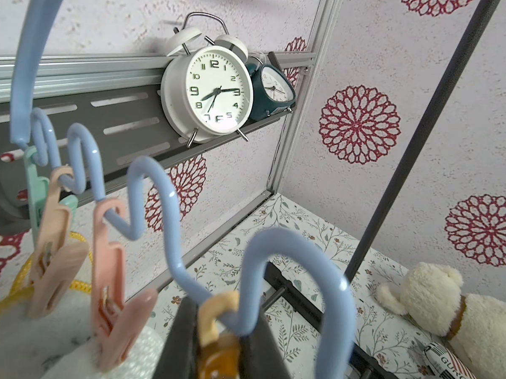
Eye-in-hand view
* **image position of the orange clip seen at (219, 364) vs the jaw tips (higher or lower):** lower
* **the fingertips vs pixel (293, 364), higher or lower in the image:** higher
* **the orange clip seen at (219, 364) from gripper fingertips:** 2.5 centimetres
